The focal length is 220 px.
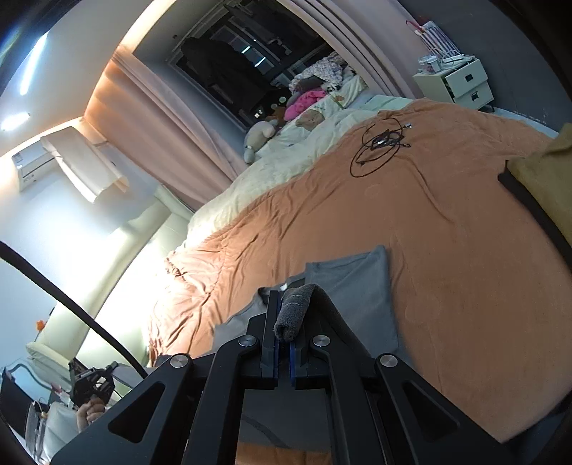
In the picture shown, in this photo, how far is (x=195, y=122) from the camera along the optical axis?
140.5 centimetres

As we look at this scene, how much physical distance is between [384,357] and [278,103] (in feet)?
7.416

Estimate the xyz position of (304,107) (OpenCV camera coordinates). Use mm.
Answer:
(190, -1019, 1496)

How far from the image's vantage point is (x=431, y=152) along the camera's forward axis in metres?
0.333

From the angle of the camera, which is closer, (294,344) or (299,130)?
(294,344)

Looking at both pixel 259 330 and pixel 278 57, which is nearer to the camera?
pixel 259 330

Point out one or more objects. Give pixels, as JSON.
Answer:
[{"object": "coiled cable", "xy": [381, 145]}]

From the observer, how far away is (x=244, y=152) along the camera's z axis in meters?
1.678

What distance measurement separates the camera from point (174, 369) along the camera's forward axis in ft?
0.200

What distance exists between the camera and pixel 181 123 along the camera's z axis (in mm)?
1390

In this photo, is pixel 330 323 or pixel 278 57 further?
pixel 278 57

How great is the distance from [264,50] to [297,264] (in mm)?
2507

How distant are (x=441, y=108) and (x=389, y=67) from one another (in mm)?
1040

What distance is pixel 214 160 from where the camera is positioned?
1607mm

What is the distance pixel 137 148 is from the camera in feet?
4.788

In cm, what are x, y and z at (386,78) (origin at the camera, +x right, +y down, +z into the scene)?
(71.3, -108.0, 107.3)

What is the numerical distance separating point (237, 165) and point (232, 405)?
174.2cm

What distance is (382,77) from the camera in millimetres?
1080
